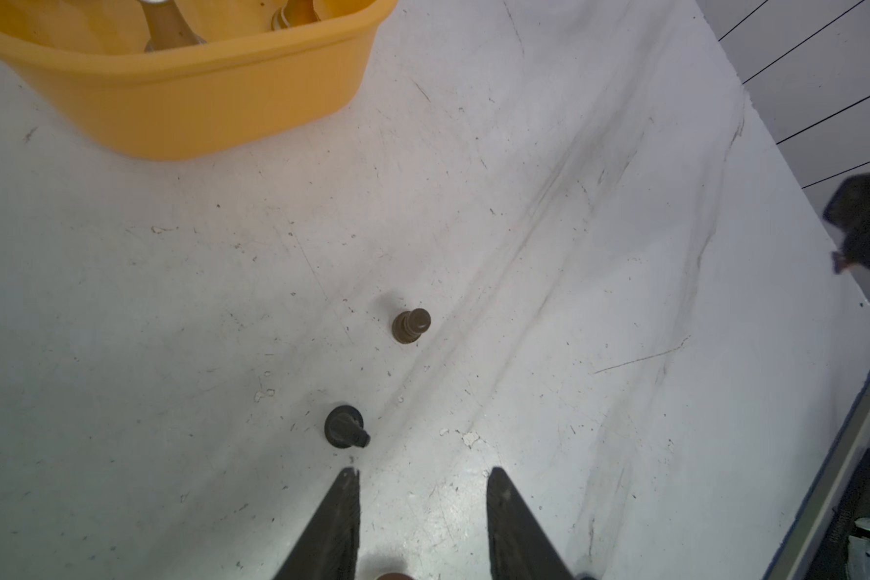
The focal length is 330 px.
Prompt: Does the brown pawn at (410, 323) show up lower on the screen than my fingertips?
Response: no

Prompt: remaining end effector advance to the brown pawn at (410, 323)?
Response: 68 millimeters

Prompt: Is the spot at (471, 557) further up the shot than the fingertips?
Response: no

